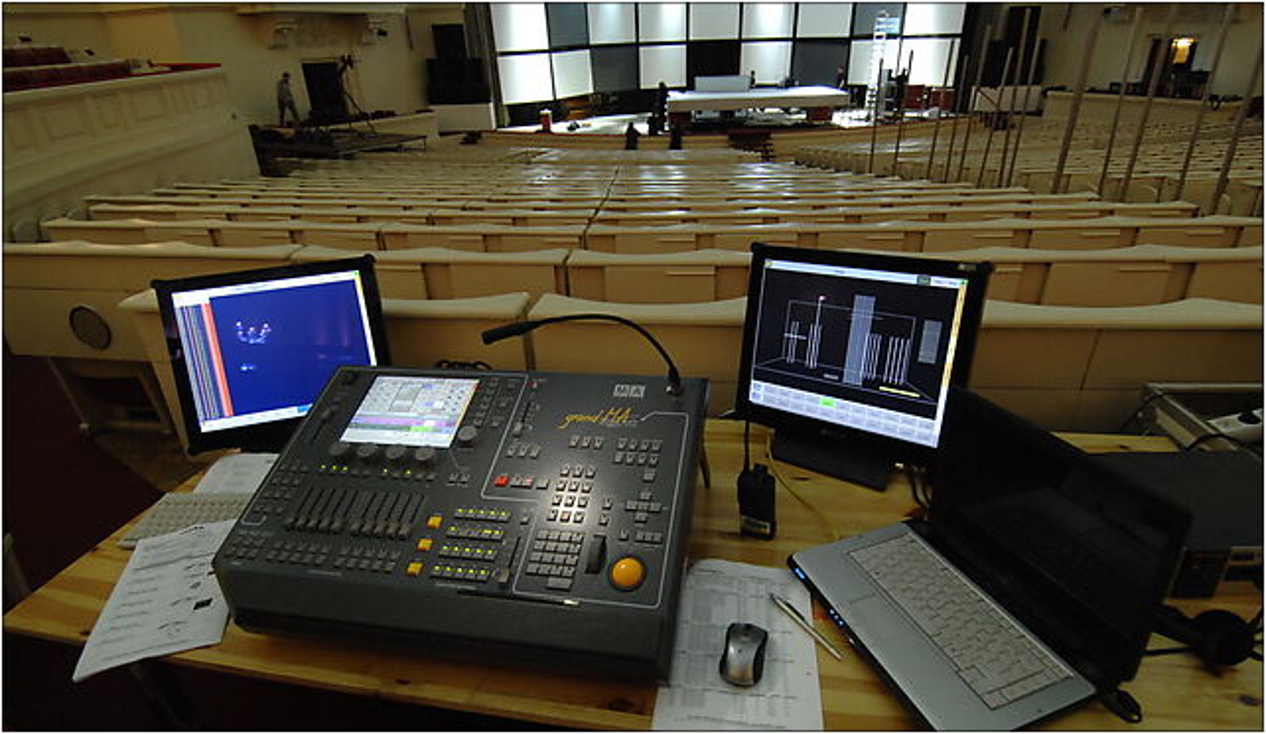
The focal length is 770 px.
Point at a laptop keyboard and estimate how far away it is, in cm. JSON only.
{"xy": [961, 622], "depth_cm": 89.9}
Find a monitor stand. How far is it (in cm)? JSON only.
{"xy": [835, 456], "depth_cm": 121.0}
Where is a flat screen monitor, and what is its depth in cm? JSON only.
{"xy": [856, 356], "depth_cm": 114.1}
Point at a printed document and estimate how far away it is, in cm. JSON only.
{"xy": [160, 602], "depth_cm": 101.9}
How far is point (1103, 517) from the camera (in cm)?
81.0
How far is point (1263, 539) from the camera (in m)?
0.92
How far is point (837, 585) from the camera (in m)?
0.97
